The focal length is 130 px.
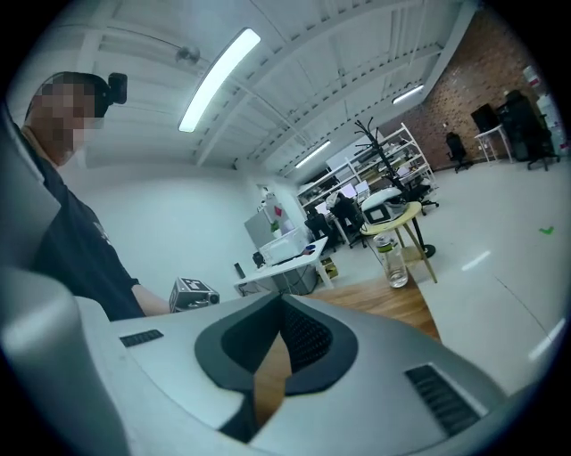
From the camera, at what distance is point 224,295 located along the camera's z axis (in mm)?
1469

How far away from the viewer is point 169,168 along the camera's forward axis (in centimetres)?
152.1

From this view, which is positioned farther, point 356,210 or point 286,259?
point 356,210

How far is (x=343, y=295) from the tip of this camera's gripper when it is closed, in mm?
486

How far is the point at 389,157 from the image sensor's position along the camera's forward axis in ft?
9.533

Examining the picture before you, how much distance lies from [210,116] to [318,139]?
312.6 centimetres

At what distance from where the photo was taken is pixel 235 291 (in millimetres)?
1592

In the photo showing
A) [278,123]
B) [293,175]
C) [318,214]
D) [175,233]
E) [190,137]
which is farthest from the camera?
[293,175]

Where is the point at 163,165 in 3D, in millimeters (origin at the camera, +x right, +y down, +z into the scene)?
(-1733, -902, 1466)

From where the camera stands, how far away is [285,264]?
1.354 m

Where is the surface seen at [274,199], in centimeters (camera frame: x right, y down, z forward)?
(-19.8, -61.4, 287.7)

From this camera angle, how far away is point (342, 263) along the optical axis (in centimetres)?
229.5

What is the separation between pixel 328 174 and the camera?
12.407 feet

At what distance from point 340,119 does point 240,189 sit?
3218 mm

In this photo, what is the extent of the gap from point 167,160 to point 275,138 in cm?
215.4

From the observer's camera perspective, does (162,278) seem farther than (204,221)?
No

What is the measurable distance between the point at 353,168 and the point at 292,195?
1988mm

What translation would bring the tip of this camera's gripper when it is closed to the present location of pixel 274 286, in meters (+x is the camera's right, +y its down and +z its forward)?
(-0.137, 0.881, 1.916)

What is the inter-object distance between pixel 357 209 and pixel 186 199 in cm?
284.3

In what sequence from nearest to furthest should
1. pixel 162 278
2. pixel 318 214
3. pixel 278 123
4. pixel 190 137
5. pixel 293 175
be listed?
pixel 162 278
pixel 190 137
pixel 278 123
pixel 318 214
pixel 293 175

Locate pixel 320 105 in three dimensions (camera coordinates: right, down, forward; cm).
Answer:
(74.7, -244.8, 210.6)

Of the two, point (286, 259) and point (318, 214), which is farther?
point (318, 214)

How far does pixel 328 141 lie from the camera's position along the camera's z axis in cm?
301.7

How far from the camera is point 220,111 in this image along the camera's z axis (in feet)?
4.743

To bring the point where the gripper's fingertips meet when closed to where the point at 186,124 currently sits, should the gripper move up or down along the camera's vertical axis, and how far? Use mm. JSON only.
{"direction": "up", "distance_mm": 1120}

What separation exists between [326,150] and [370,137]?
10.529 feet

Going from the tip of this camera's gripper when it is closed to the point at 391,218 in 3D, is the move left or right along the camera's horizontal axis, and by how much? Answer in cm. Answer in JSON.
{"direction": "right", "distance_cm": 85.2}
